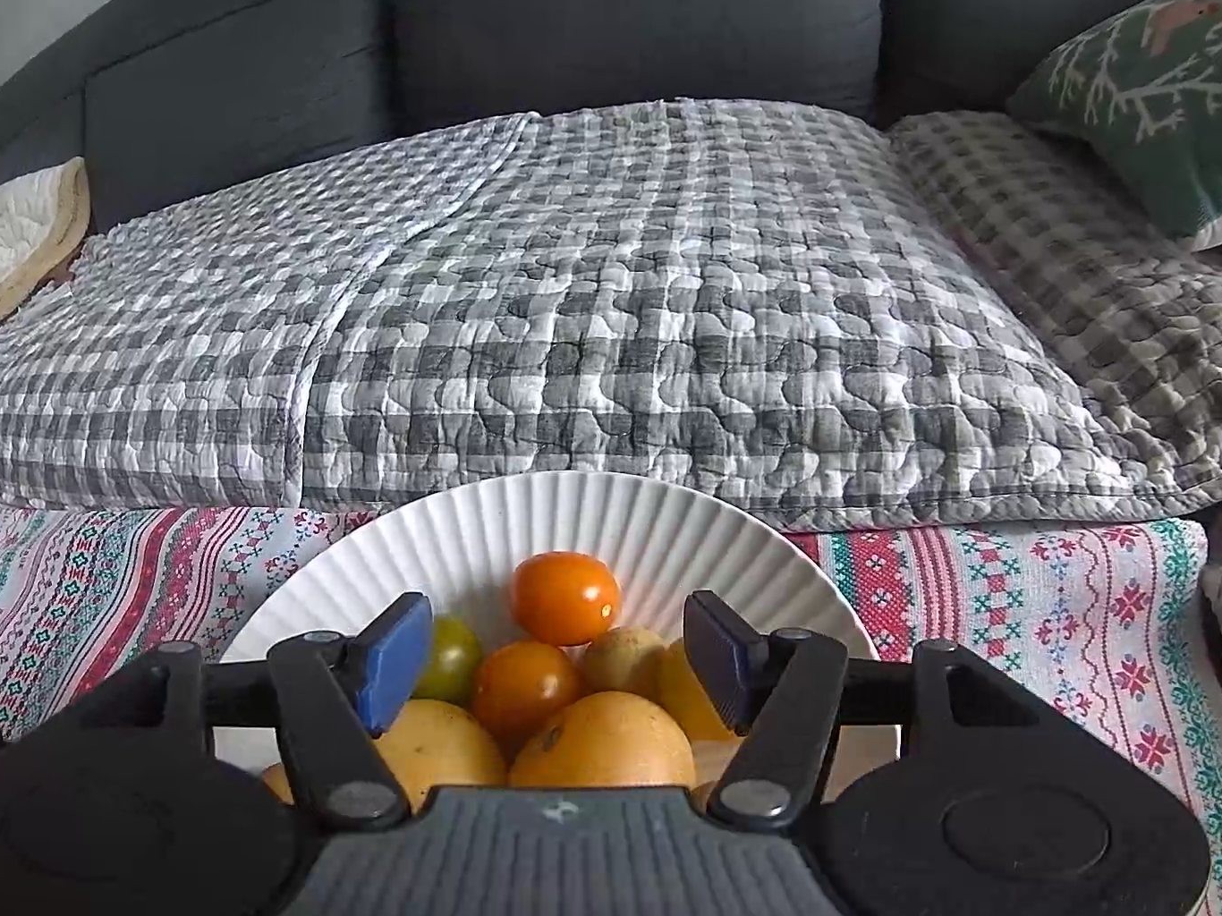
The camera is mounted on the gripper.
distance from the tomato at (564, 595) to the patterned cloth at (28, 607) is roughly 33.5 centimeters
The patterned cloth at (28, 607) lies at roughly 29.5 centimeters from the camera.
A grasp on the tomato at (564, 595) requires a jaw opening of about 3.4 centimeters.
